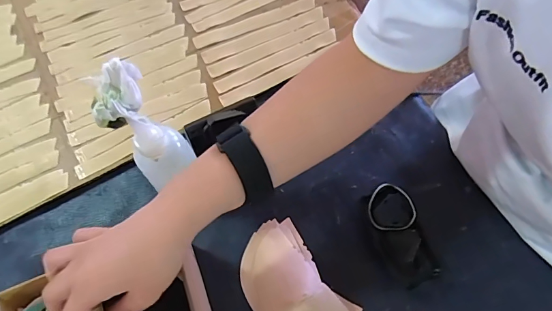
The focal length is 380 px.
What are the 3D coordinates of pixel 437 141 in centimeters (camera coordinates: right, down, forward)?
(20.4, -1.8, 48.4)

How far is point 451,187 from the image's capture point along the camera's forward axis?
18.11 inches

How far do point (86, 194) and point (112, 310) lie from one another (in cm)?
20.8

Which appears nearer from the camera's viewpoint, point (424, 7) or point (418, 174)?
point (424, 7)

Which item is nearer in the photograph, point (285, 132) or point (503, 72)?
point (503, 72)

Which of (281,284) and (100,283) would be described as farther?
(281,284)

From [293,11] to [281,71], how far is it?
0.322ft

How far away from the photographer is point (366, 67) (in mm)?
302

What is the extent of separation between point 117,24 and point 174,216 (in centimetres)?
37.0

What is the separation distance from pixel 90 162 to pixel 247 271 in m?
0.231

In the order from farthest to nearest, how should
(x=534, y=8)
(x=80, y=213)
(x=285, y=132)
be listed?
(x=80, y=213), (x=285, y=132), (x=534, y=8)

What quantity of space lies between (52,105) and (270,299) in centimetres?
36.6

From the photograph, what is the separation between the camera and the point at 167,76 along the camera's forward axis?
50.5 centimetres

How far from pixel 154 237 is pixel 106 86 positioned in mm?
119

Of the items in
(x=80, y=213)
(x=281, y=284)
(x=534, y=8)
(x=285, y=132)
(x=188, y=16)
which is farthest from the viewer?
(x=188, y=16)

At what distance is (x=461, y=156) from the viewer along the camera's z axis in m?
0.458

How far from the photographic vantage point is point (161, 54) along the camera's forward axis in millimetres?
516

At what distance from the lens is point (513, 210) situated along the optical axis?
41.2 centimetres

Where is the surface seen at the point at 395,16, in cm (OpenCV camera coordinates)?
(8.1, -9.5, 26.1)

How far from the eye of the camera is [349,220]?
455 millimetres

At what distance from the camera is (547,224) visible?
379mm

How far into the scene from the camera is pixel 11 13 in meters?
0.548

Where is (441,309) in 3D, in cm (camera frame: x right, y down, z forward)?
(18.0, 16.7, 41.5)
